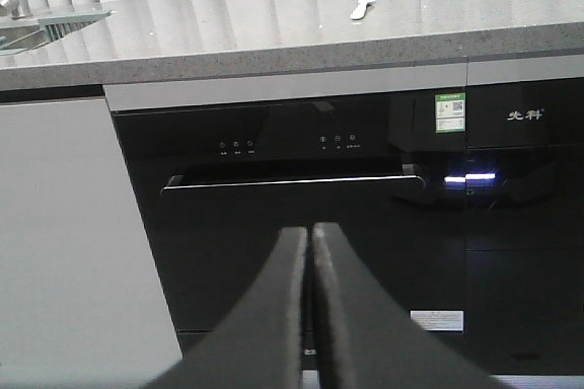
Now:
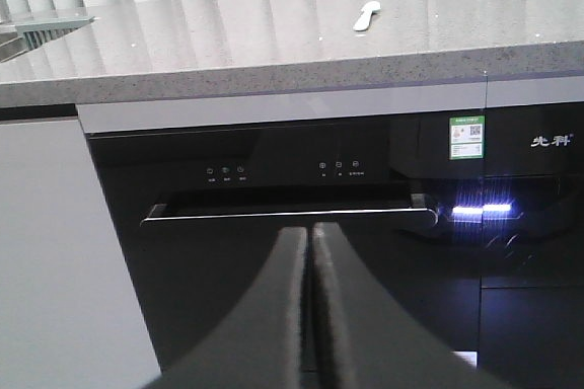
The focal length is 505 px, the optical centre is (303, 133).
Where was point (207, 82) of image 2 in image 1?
[220, 64]
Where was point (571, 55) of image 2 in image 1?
[540, 37]
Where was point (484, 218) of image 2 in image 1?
[468, 185]
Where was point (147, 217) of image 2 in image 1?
[166, 186]
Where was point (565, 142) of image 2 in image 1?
[537, 116]
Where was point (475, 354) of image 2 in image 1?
[461, 313]
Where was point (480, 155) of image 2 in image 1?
[462, 128]
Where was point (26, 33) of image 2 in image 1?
[48, 26]
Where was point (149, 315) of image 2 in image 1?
[166, 280]
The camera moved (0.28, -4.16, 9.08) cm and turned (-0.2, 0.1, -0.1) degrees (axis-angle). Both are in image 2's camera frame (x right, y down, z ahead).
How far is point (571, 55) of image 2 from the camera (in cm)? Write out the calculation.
Same point in image 1: (540, 37)
Lens distortion: small
Corrected for the turn = (540, 37) rotated by (0.2, -0.1, 0.1) degrees = (539, 36)
Parallax in x = 539 - 571 = -32 px
Pixels from centre = 539 - 303 = 236 px
Depth = (focal length * move right - pixels from centre * move ahead) / parallax = (505 * 0.28 - 236 * 9.08) / (-32) = (141.4 - 2142.88) / (-32) = -2001.48 / (-32) = 62.5 cm
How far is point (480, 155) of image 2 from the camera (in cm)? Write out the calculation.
Same point in image 1: (462, 128)
Lens distortion: small
Corrected for the turn = (462, 128) rotated by (0.2, -0.1, 0.1) degrees = (461, 127)
Parallax in y = 127 - 155 = -28 px
Pixels from centre = 127 - 133 = -6 px
Depth = (focal length * move down - pixels from centre * move ahead) / parallax = (505 * (-4.16) - (-6) * 9.08) / (-28) = (-2100.8 - (-54.48)) / (-28) = -2046.32 / (-28) = 73.1 cm
